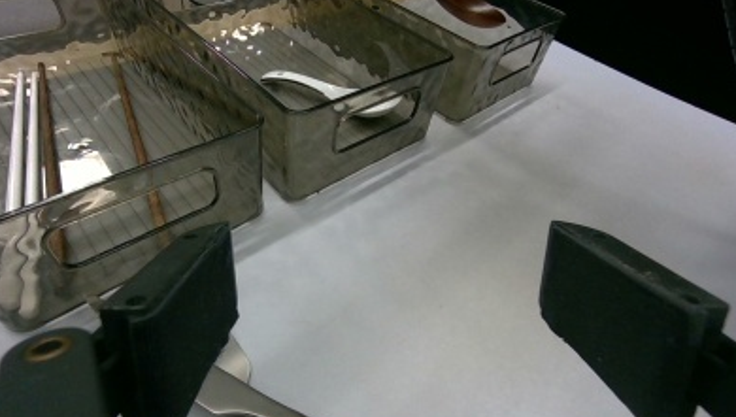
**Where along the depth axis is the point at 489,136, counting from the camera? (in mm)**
386 mm

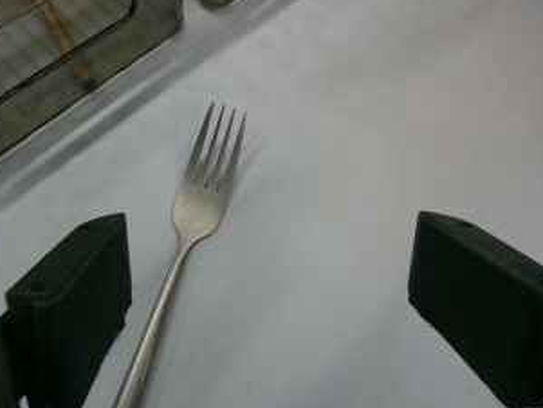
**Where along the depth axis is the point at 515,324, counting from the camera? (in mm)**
74 mm

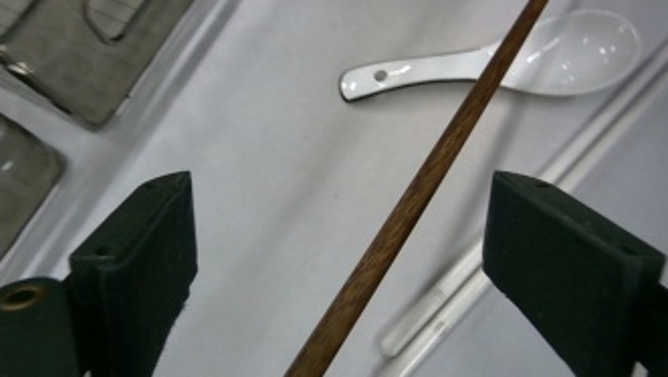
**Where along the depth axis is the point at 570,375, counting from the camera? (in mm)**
185 mm

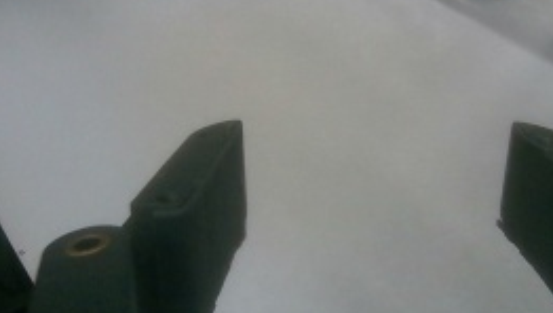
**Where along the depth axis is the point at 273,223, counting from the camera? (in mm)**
202 mm

